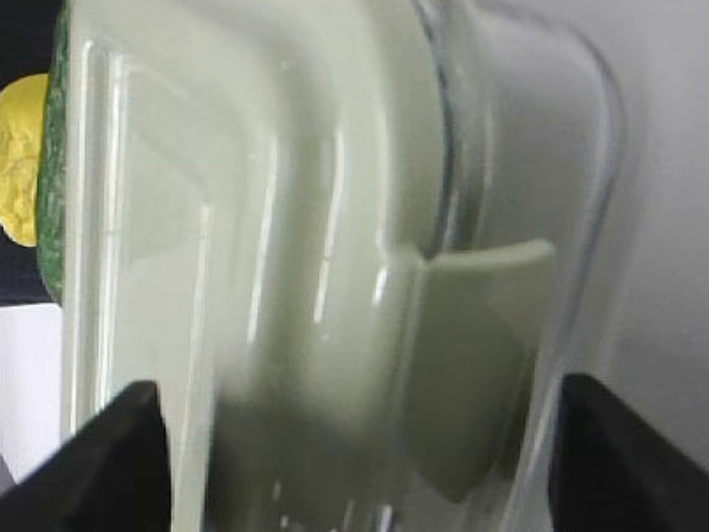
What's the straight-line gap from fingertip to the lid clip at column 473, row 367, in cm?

Close to 3.0 cm.

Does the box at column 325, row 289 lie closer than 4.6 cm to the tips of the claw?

yep

